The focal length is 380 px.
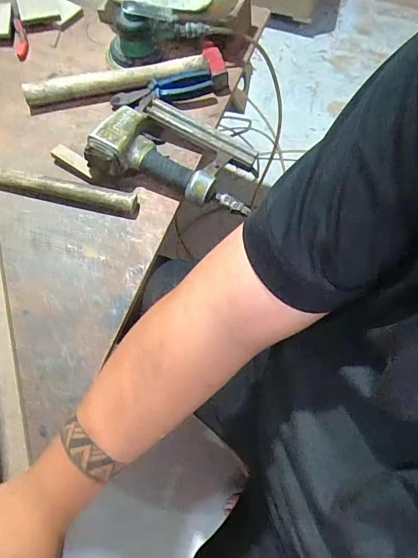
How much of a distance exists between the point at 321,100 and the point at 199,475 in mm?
1310

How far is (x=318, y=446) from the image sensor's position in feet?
0.969

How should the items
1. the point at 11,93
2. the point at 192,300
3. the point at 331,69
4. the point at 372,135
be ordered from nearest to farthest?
the point at 372,135
the point at 192,300
the point at 11,93
the point at 331,69

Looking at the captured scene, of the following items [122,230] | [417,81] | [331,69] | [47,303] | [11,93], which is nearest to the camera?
[417,81]

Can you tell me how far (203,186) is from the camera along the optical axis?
0.559 meters

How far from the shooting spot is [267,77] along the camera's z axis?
1444 millimetres

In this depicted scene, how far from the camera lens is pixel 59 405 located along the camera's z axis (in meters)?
0.452

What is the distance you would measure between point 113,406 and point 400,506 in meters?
0.216

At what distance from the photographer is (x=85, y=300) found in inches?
20.09

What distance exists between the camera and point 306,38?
1523mm

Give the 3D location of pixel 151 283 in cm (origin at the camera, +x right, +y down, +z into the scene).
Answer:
(-8.1, 0.6, 53.3)

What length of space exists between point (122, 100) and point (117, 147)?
0.156 meters

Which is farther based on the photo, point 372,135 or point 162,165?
point 162,165

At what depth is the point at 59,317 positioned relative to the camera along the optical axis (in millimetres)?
497

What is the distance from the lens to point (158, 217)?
0.570 m

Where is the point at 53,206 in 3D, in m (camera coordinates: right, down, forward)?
(-0.232, -0.108, 0.561)

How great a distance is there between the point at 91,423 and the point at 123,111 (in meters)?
0.444

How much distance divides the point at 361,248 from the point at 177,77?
0.552 m

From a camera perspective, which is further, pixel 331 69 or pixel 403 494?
pixel 331 69

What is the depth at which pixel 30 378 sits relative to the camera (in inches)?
18.15

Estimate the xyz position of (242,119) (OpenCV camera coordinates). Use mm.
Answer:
(114, -544, 1292)

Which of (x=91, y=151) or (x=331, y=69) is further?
(x=331, y=69)

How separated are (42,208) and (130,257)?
6.07 inches
